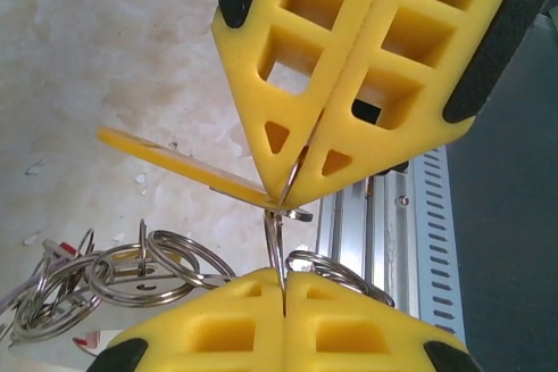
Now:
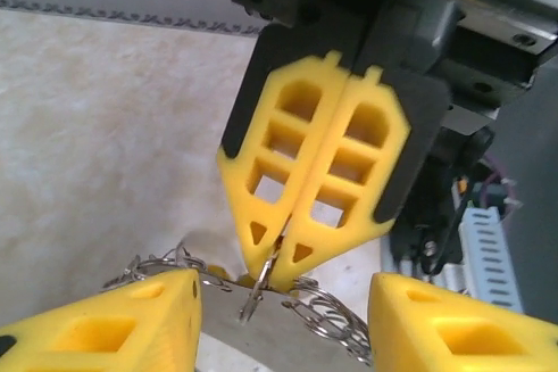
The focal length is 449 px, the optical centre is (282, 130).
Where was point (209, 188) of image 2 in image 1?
[145, 43]
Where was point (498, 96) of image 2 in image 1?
moved
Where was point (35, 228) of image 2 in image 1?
out of view
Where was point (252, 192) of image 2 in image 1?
moved
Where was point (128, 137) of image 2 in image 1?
out of view
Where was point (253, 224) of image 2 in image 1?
moved
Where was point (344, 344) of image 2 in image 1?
moved
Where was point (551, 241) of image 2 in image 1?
[488, 168]
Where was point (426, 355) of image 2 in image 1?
on the gripper
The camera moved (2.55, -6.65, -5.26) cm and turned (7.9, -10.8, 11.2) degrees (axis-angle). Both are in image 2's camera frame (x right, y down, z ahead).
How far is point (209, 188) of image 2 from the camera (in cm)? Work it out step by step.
Same point in image 1: (145, 43)
Lens distortion: small
With the camera's turn undone = (145, 43) rotated by (-7.9, 10.8, -11.2) degrees = (227, 127)
Disparity in y = 127 - 188 = -61 px
Pixels from centre = 127 - 130 = -3 px
Depth = (focal length * move down - pixels from centre * move ahead) / disparity = (449 * (-6.65) - (-3) * (-5.26)) / (-61) = (-2985.85 - 15.78) / (-61) = -3001.63 / (-61) = 49.2 cm
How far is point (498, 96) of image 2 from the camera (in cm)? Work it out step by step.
Same point in image 1: it moved, so can't triangulate
Estimated depth ≈ 14.2 cm
